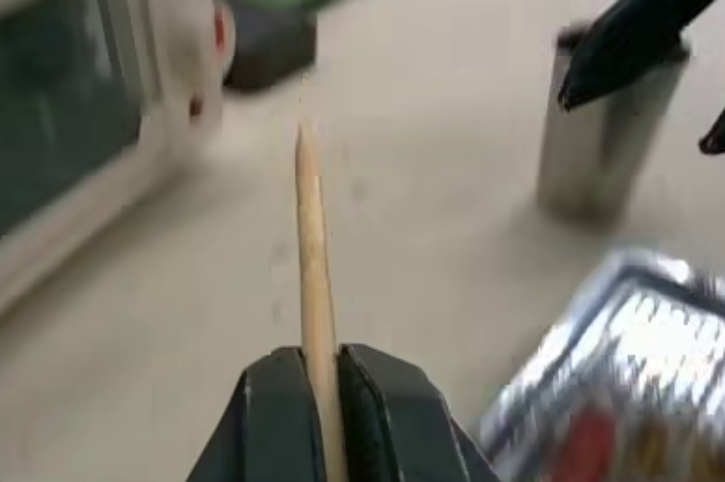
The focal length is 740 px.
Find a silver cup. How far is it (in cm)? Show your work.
Location: (602, 137)
Edge pixels: (545, 117), (655, 136)
Size in the image = √((655 - 545)² + (136 - 117)²) = 112 px
Real size ≈ 5.1 cm
Depth = focal length × real size / size in the image = 740 × 5.1 / 112 = 33.7 cm
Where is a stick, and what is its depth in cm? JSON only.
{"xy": [312, 279], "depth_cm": 11.8}
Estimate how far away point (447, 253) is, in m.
0.343
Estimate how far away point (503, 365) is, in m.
0.281
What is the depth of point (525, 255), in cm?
33.6
